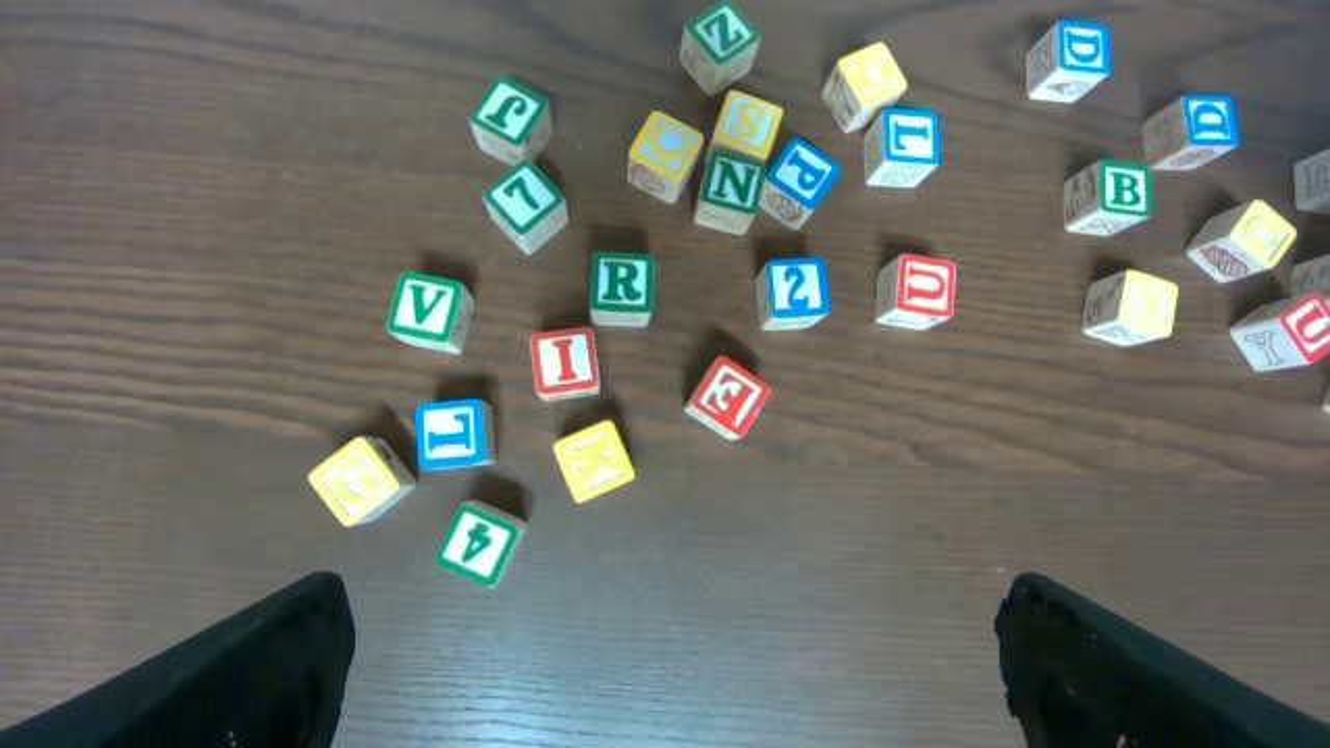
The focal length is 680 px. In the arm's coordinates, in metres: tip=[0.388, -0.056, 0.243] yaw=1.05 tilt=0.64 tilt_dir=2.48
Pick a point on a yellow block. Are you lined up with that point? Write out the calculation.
Yellow block: at (589, 453)
Where the gripper would land if lowered straight down: (612, 526)
Gap right in the picture ≈ -0.013 m
Gap up in the picture ≈ 0.034 m
Picture right, in the arm's axes = (cos(yaw), sin(yaw)) = (cos(1.05), sin(1.05)) = (0.498, 0.867)
Picture up, in the arm's axes = (-sin(yaw), cos(yaw)) = (-0.867, 0.498)
Move = gap right · picture right + gap up · picture up = -0.013 · (0.498, 0.867) + 0.034 · (-0.867, 0.498) = (-0.036, 0.006) m
Goal = tip + move = (0.388, -0.056) + (-0.036, 0.006) = (0.352, -0.050) m
Distance to move = √((-0.036)² + 0.006²) = 0.036 m
Lined up (within 0.02 m)? 0.036 ≥ 0.02, so no
